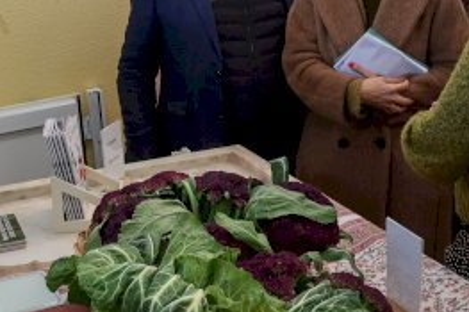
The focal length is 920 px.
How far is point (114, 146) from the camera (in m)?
2.520
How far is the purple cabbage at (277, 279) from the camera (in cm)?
131.4
